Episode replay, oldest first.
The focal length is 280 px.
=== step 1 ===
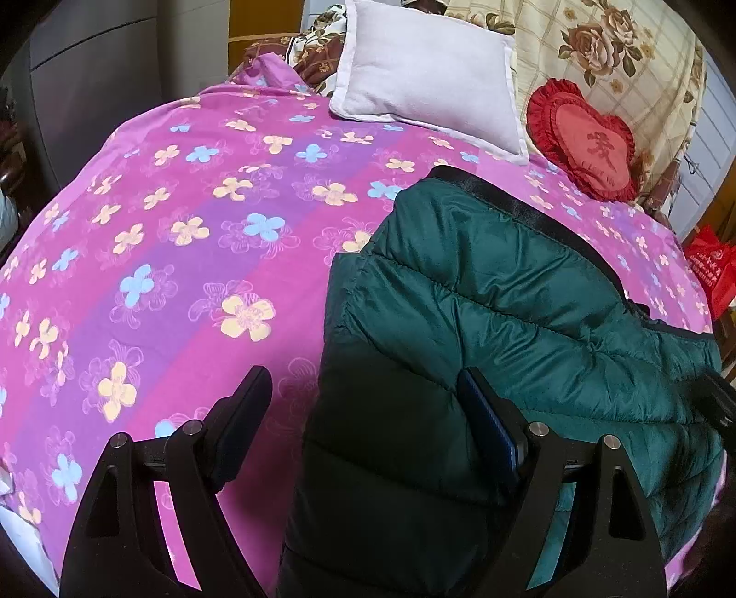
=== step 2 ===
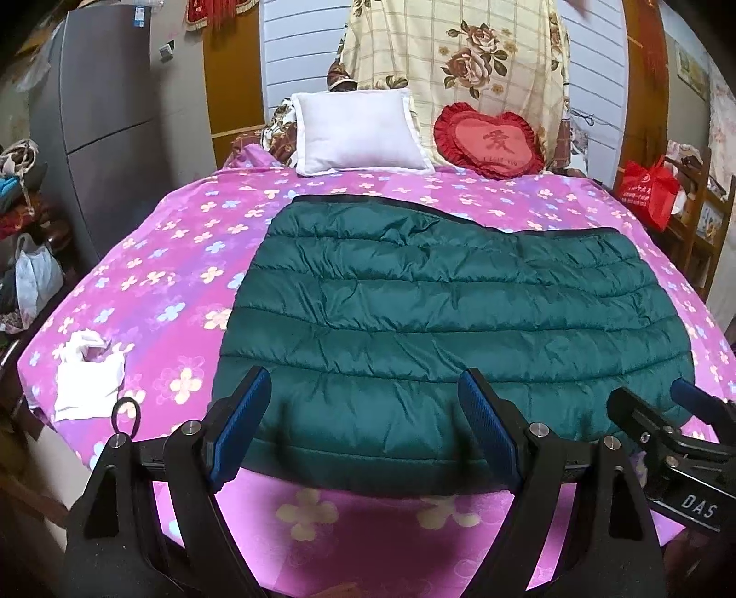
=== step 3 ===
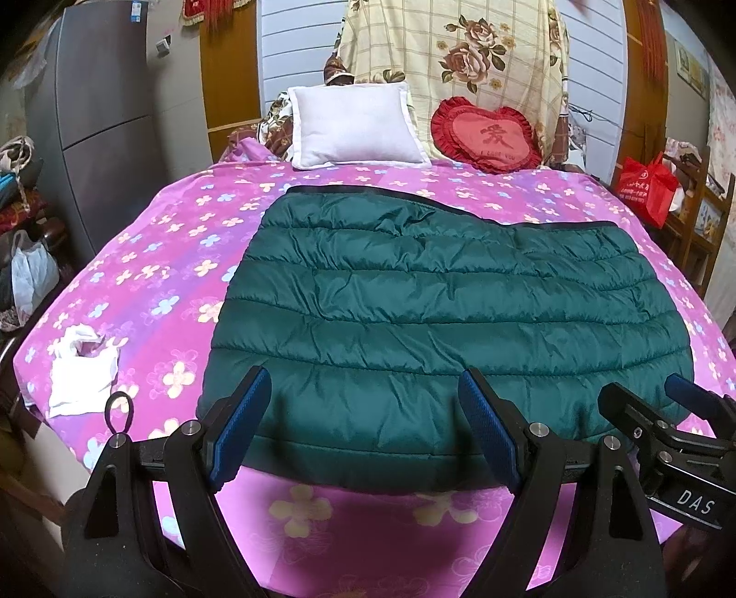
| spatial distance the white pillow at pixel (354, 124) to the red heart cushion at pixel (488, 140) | 51.4 centimetres. |
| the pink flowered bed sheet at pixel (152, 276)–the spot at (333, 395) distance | 39.8 centimetres. |
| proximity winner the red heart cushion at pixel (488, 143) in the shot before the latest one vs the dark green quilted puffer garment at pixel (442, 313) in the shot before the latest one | The dark green quilted puffer garment. |
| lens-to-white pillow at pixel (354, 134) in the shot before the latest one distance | 75.7 centimetres. |
